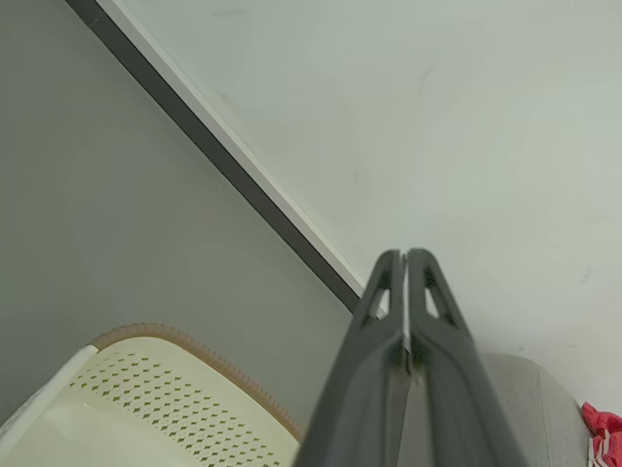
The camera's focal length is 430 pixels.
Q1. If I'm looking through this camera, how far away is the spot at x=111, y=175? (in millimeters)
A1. Maybe 622 millimetres.

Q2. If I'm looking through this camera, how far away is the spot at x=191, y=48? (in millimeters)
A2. Maybe 656 millimetres.

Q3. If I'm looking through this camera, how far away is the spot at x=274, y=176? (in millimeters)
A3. Maybe 744 millimetres.

